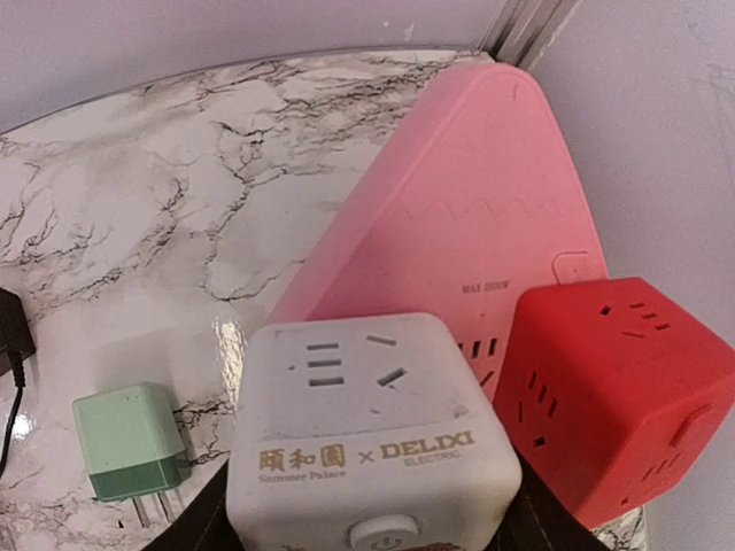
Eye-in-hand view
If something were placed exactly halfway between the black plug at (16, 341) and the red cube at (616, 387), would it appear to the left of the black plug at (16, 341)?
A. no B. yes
A.

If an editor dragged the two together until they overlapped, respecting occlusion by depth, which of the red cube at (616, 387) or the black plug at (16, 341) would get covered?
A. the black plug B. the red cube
A.

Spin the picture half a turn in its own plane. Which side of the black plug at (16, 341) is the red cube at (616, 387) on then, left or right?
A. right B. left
B.

